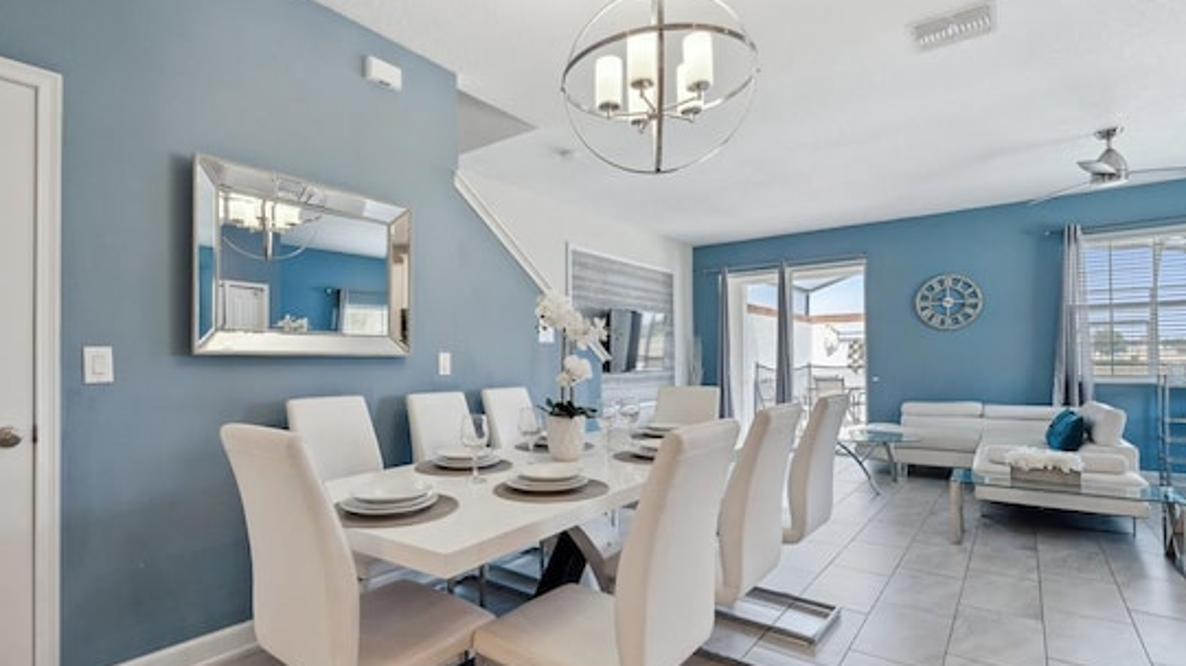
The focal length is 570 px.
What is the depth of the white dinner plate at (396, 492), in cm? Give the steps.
Edges: (349, 492), (433, 491)
Actual size ≈ 24.1 cm
Size in pixels = √((433 − 349)² + (492 − 491)²) = 84 px
Distance = focal length × actual size ÷ size in pixels = 570 × 24.1 ÷ 84 = 163.5 cm
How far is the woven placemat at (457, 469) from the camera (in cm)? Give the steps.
Edges: (415, 468), (512, 464)
Actual size ≈ 36.1 cm
Size in pixels = √((512 − 415)² + (468 − 464)²) = 97 px
Distance = focal length × actual size ÷ size in pixels = 570 × 36.1 ÷ 97 = 212.1 cm
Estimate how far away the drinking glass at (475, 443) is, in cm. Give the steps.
Edges: (475, 413), (475, 481)
Actual size ≈ 22.4 cm
Size in pixels = 481 − 413 = 68 px
Distance = focal length × actual size ÷ size in pixels = 570 × 22.4 ÷ 68 = 187.8 cm
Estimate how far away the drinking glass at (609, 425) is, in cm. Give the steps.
Edges: (614, 401), (609, 455)
Actual size ≈ 25.3 cm
Size in pixels = √((614 − 609)² + (455 − 401)²) = 54 px
Distance = focal length × actual size ÷ size in pixels = 570 × 25.3 ÷ 54 = 267.1 cm
